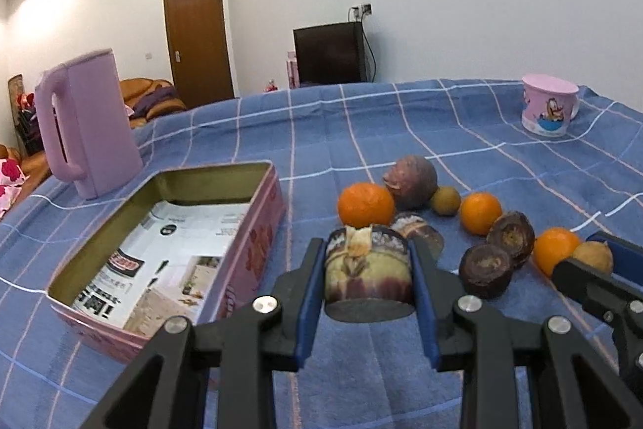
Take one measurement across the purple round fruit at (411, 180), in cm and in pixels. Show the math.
Real span ≈ 5.0 cm
Opposite edges: (400, 158), (425, 208)
Apparent span = √((425 - 400)² + (208 - 158)²) = 56 px
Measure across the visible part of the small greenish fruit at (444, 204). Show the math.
Real span ≈ 2.7 cm
Opposite edges: (441, 216), (450, 186)
Apparent span = √((450 - 441)² + (216 - 186)²) = 31 px
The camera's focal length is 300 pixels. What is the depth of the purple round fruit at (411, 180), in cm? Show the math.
Depth = focal length × real span / apparent span = 300 × 5.0 / 56 = 26.8 cm
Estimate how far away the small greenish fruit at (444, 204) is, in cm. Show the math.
Depth = focal length × real span / apparent span = 300 × 2.7 / 31 = 26.1 cm
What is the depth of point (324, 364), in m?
0.139
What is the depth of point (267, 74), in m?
3.122
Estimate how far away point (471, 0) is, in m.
1.131
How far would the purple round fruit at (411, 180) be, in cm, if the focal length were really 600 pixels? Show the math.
Depth = focal length × real span / apparent span = 600 × 5.0 / 56 = 53.6 cm
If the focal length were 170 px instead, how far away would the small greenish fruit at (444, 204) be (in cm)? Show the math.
Depth = focal length × real span / apparent span = 170 × 2.7 / 31 = 14.8 cm
